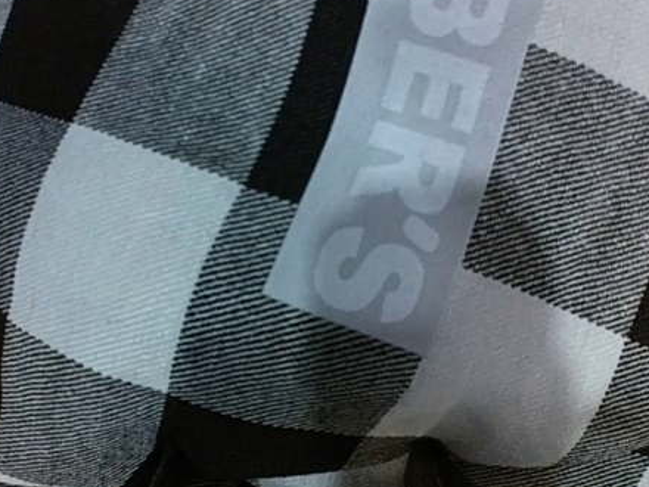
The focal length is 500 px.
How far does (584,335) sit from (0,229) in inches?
4.75

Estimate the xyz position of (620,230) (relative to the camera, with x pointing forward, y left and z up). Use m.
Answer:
(0.077, -0.051, 0.001)

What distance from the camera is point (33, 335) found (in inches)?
3.75

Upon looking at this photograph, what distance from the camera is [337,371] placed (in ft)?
0.28

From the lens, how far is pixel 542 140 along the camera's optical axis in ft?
0.26

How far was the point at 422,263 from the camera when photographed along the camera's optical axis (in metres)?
0.08

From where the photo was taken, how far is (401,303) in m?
0.08

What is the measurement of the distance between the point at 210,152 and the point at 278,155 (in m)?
0.01

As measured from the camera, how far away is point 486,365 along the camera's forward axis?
0.270 ft

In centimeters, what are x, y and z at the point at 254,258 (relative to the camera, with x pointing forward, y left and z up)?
(8.8, 1.2, -0.3)

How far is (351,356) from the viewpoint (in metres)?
0.09

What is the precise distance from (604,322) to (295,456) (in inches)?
2.38

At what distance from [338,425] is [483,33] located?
0.07 metres

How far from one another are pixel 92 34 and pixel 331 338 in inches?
3.20

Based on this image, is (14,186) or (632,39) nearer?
(632,39)

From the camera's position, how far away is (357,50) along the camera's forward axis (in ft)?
0.28

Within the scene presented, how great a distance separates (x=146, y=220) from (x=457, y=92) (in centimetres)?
6.1

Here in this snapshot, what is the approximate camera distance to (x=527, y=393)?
8.1 cm

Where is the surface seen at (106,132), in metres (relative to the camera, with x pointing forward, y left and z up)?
(0.094, 0.044, 0.022)
